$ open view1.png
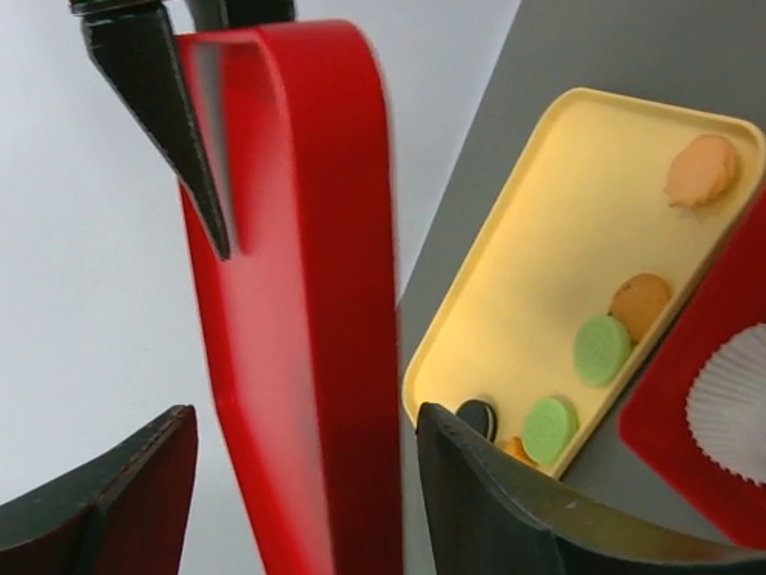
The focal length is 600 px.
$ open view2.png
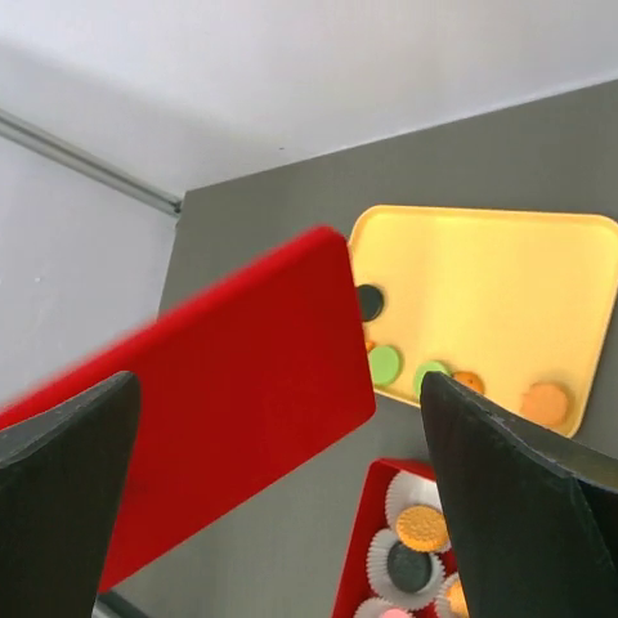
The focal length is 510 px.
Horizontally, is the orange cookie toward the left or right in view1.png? right
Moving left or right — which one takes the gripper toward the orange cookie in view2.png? right
